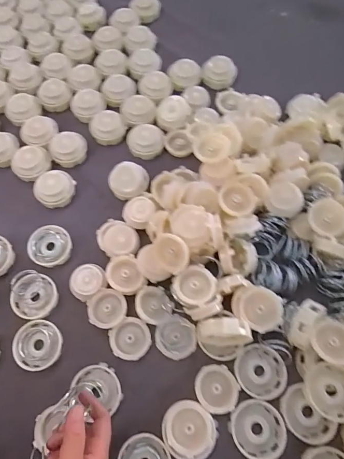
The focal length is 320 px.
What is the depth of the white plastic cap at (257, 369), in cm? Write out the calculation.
Opposite edges: (261, 344), (261, 400)
True span ~ 7.1 cm
Span in the image = 400 - 344 = 56 px
Distance = focal length * true span / span in the image = 320 * 7.1 / 56 = 40.6 cm
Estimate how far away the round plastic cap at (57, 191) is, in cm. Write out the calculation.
Opposite edges: (33, 189), (75, 189)
True span ~ 6.9 cm
Span in the image = 75 - 33 = 42 px
Distance = focal length * true span / span in the image = 320 * 6.9 / 42 = 52.6 cm
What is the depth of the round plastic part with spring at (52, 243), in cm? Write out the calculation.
Opposite edges: (26, 246), (72, 246)
True span ~ 7.0 cm
Span in the image = 72 - 26 = 46 px
Distance = focal length * true span / span in the image = 320 * 7.0 / 46 = 48.7 cm
